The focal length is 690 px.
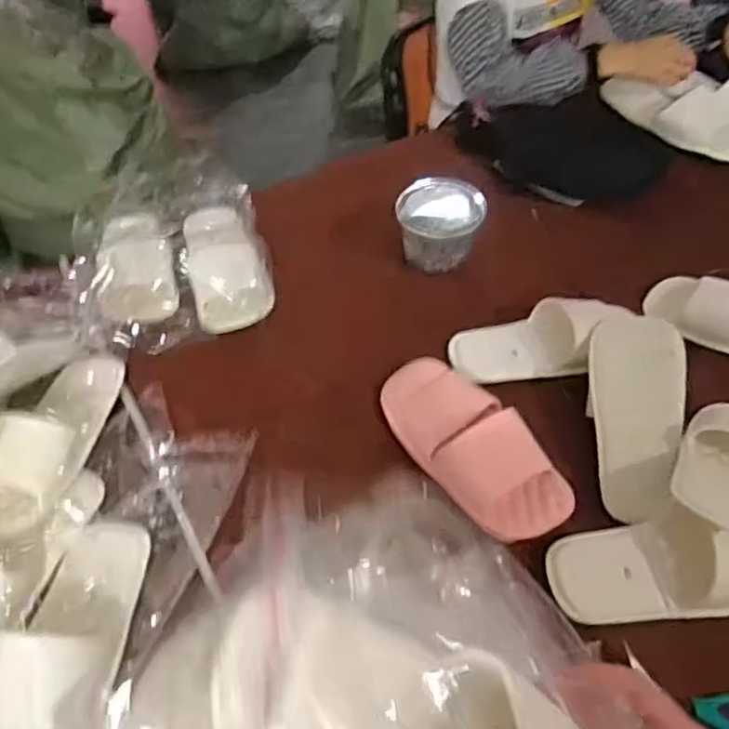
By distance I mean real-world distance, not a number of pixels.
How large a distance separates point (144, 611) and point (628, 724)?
44.3 centimetres

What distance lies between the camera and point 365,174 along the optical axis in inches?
42.74

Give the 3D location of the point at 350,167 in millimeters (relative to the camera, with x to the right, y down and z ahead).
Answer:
(-24, -325, 1137)

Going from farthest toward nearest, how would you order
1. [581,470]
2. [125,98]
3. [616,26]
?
[125,98]
[616,26]
[581,470]

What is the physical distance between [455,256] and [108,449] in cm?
48.9

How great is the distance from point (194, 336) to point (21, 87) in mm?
945

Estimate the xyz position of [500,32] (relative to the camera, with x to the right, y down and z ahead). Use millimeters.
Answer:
(236, -577, 1193)

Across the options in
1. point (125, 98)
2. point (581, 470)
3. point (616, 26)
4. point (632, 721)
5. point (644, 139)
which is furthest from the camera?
point (125, 98)

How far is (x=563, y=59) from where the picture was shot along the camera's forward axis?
3.651ft

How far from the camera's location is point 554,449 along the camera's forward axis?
0.730 meters

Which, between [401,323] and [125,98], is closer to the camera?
[401,323]

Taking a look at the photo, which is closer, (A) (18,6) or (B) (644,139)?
(B) (644,139)

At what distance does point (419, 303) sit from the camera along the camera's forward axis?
92.0cm

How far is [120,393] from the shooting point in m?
0.799

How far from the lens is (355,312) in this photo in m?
0.885

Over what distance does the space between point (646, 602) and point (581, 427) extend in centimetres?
19.1

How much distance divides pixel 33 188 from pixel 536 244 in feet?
3.813

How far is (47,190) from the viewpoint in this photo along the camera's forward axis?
154.3 cm

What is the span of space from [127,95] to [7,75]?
0.774 feet

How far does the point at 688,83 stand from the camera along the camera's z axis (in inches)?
45.51

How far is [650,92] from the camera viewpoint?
1144 mm

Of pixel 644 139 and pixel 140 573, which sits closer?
pixel 140 573

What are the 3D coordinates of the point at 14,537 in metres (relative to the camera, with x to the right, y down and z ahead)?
(-0.335, 0.166, 0.657)
